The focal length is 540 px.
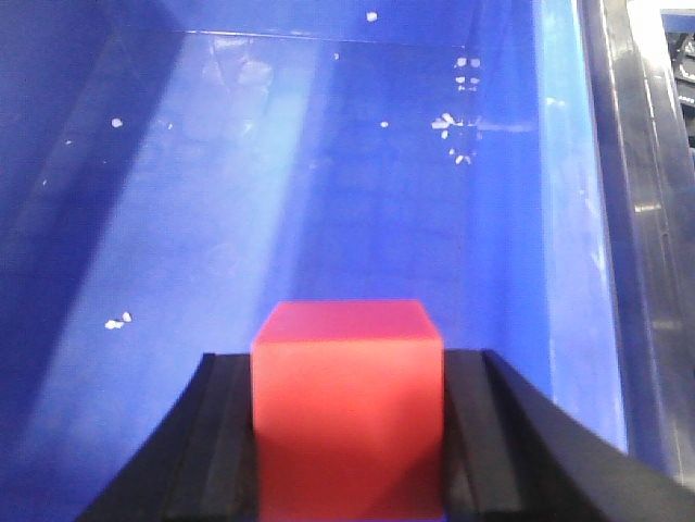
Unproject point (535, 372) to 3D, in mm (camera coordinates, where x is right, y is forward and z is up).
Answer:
(66, 182, -44)

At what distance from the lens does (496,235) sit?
0.29m

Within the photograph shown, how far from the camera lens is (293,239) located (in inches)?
14.52

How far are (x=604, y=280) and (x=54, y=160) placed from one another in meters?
0.39

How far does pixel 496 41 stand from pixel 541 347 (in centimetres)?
23.7

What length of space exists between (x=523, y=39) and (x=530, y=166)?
0.07 meters

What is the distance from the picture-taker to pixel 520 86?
0.24 m

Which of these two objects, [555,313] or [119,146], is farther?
[119,146]

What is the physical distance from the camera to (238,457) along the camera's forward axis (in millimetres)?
79

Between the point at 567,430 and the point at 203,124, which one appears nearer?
the point at 567,430

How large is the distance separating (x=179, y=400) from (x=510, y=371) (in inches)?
2.34

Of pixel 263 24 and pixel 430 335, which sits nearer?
pixel 430 335

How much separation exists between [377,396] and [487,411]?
1.9 centimetres

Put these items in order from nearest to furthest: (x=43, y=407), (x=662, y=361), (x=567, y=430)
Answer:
1. (x=567, y=430)
2. (x=662, y=361)
3. (x=43, y=407)

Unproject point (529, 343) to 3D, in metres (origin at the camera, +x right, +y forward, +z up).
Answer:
(0.068, 0.196, -0.037)

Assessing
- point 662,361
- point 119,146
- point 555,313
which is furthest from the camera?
point 119,146

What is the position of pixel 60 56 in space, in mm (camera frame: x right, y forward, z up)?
(-217, 419, 143)

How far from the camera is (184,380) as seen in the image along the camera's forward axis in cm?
32.2

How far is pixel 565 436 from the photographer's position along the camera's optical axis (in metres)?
0.08

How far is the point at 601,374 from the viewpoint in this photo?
14.6 centimetres

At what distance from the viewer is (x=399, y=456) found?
0.10 m

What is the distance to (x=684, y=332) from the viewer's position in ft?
1.00

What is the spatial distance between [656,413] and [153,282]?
30.7 centimetres
